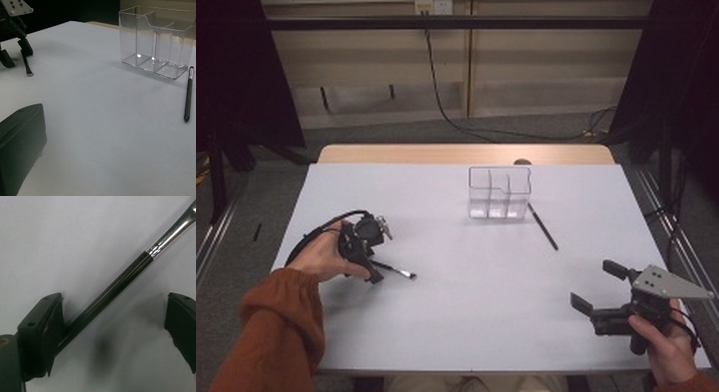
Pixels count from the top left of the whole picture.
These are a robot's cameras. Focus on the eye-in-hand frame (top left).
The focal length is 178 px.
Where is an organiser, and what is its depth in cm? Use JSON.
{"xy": [156, 42], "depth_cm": 29.4}
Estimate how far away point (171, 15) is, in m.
0.314
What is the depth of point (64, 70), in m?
0.368
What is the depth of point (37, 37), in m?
0.552
